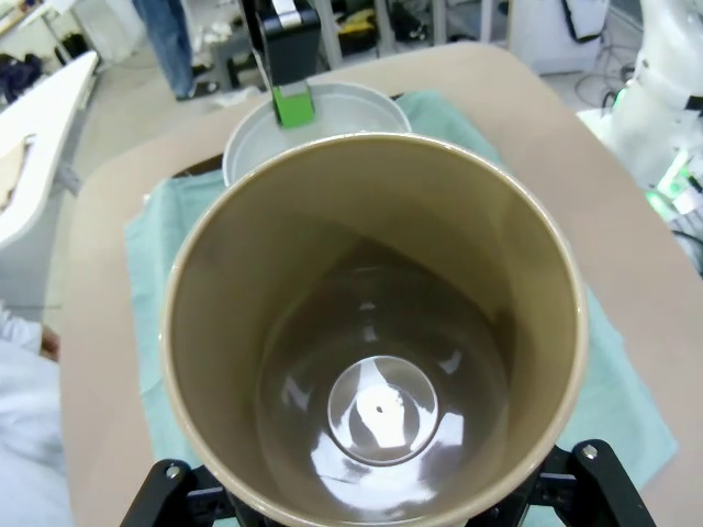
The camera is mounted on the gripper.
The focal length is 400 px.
Prompt: Check which of the point at 531,444 and the point at 180,97 is farther from the camera.
Response: the point at 180,97

Prompt: Quick one: the point at 528,486 nearer the lens than the point at 269,350? (yes/no)
Response: yes

Prompt: Relative to the camera, is the point at 394,429 farther off than the point at 324,147? (yes/no)
Response: yes

